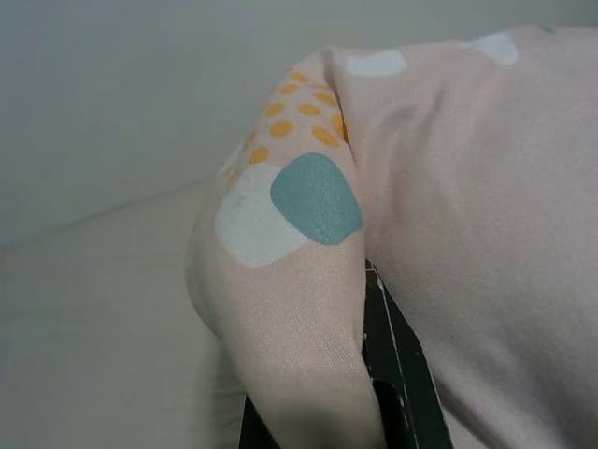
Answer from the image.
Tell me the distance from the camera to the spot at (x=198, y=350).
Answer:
about 41.2 cm
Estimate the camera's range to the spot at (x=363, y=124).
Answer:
about 11.8 cm
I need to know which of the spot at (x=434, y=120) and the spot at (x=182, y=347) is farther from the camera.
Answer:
the spot at (x=182, y=347)
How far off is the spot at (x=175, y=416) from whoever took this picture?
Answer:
about 41.8 cm
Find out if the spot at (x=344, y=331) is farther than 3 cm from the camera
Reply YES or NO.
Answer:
YES
